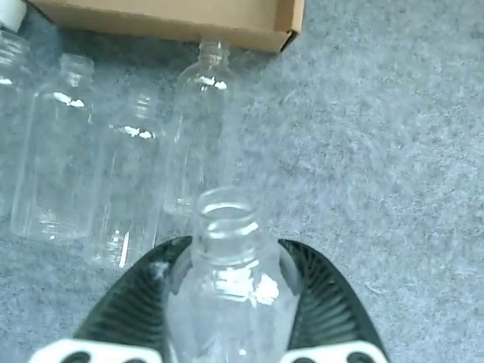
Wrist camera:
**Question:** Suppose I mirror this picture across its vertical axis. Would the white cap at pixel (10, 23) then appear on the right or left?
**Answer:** right

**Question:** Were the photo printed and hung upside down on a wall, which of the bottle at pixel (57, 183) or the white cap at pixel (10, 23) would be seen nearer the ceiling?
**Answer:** the bottle

